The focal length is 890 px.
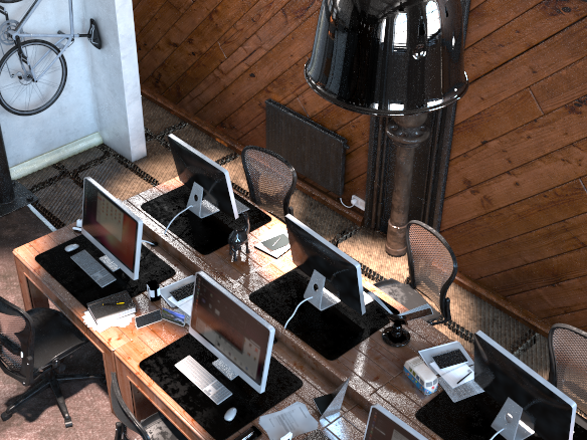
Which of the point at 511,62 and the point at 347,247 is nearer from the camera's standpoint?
the point at 511,62

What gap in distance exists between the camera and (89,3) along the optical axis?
27.1 ft

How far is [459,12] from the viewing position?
7.42ft

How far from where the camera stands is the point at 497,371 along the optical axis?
5155mm

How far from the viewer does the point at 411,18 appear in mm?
2165

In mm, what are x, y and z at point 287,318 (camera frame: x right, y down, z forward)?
(-37, 670, 6076)

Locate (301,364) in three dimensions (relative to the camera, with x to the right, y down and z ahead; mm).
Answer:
(49, 923, 5750)

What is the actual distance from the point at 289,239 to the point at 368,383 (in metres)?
1.18

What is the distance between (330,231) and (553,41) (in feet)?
9.53

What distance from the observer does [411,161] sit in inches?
285

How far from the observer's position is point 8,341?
6.02 m

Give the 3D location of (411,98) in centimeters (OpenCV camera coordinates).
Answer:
(30, -31, 226)

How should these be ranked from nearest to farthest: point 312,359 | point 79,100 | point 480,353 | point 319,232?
point 480,353 < point 312,359 < point 319,232 < point 79,100

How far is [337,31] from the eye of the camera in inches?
88.3

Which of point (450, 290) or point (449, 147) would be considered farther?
point (450, 290)

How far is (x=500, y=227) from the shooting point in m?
6.97

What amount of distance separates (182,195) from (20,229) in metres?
1.77

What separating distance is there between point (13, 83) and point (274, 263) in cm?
317

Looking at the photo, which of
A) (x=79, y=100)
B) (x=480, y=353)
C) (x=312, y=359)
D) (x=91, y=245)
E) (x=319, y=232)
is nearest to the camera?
(x=480, y=353)

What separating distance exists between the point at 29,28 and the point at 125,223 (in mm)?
2909

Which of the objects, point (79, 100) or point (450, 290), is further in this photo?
point (79, 100)

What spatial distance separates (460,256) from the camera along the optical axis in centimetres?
744

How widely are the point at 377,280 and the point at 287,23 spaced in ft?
7.82
